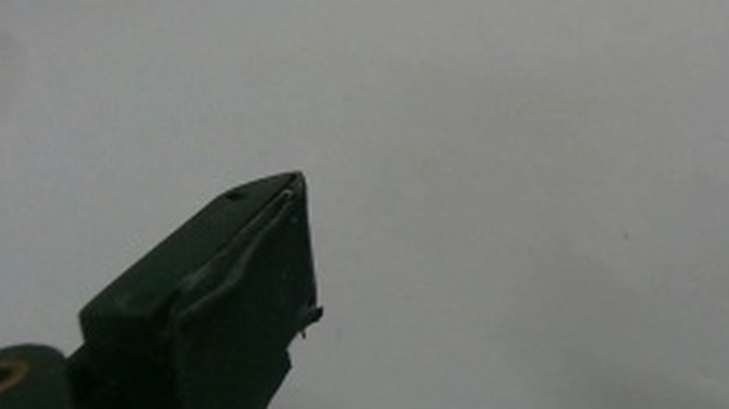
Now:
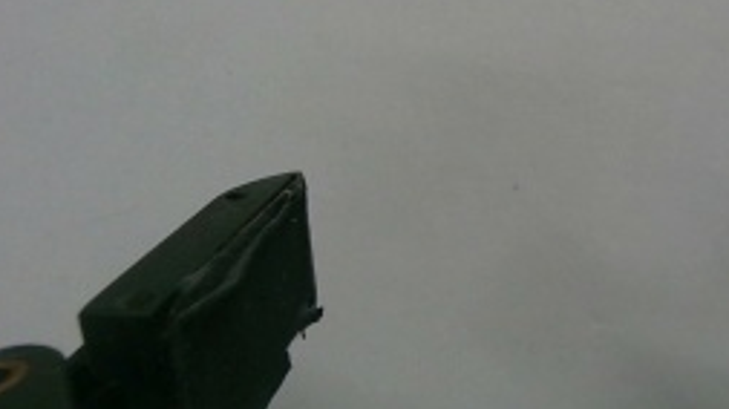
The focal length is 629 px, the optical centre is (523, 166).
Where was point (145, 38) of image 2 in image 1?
[265, 58]
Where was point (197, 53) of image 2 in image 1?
[315, 76]
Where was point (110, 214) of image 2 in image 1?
hidden
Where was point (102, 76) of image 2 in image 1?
[225, 92]
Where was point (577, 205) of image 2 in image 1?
[683, 258]
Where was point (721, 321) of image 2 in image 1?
out of view
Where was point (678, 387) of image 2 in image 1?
out of view
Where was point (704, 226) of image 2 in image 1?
out of view
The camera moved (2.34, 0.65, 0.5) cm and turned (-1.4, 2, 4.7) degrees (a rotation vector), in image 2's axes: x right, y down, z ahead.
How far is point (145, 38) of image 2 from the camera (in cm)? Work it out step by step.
Match in image 1: (265, 58)
Lens distortion: small
Corrected for the turn = (265, 58) rotated by (1.4, -2, -4.7) degrees = (229, 63)
Shift in x = 229 − 145 = 84 px
Pixels from centre = 229 − 523 = -294 px
Depth = (focal length × move right − pixels from centre × move ahead) / shift = (629 × 2.34 − (-294) × 0.5) / 84 = (1471.86 − (-147)) / 84 = 1618.86 / 84 = 19.3 cm
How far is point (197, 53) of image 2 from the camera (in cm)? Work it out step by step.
Match in image 1: (315, 76)
Lens distortion: small
Corrected for the turn = (315, 76) rotated by (1.4, -2, -4.7) degrees = (282, 78)
Shift in x = 282 − 197 = 85 px
Pixels from centre = 282 − 523 = -241 px
Depth = (focal length × move right − pixels from centre × move ahead) / shift = (629 × 2.34 − (-241) × 0.5) / 85 = (1471.86 − (-120.5)) / 85 = 1592.36 / 85 = 18.7 cm
